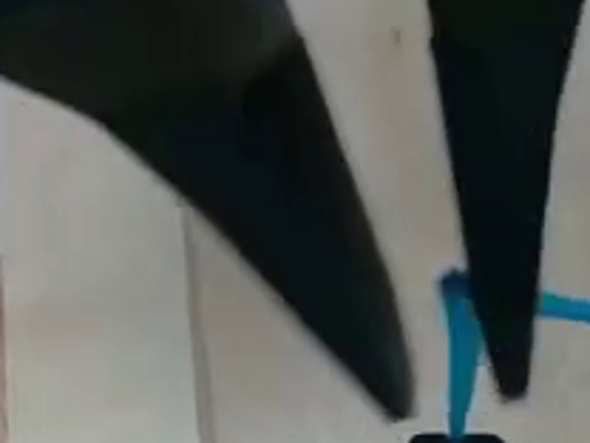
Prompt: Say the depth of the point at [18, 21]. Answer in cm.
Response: 9.3cm

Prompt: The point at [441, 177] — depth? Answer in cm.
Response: 17.8cm

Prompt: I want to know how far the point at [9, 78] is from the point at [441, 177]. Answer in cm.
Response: 9.7cm

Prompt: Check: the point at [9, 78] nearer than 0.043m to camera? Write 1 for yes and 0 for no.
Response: 0

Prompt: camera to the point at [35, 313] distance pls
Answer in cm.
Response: 20.1cm

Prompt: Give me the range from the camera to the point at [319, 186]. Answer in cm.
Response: 12.0cm

